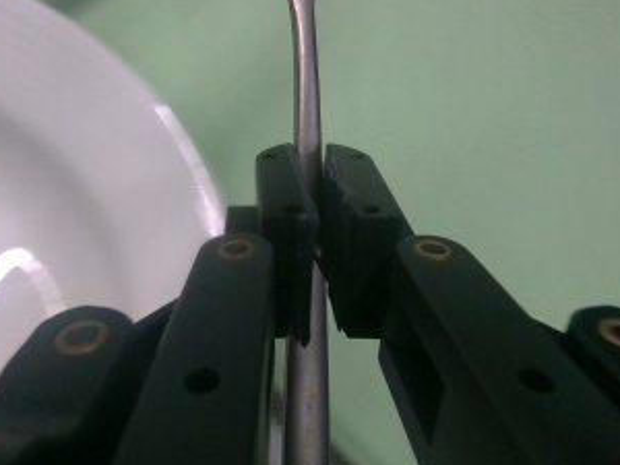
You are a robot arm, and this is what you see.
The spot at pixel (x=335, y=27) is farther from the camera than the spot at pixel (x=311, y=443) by 0.084 meters.
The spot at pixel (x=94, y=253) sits 0.128 meters from the camera.
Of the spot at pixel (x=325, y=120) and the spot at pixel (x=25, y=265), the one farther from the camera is the spot at pixel (x=325, y=120).
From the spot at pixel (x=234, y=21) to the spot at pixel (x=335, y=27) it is 0.040 meters.
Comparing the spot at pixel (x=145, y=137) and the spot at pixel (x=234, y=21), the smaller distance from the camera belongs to the spot at pixel (x=145, y=137).
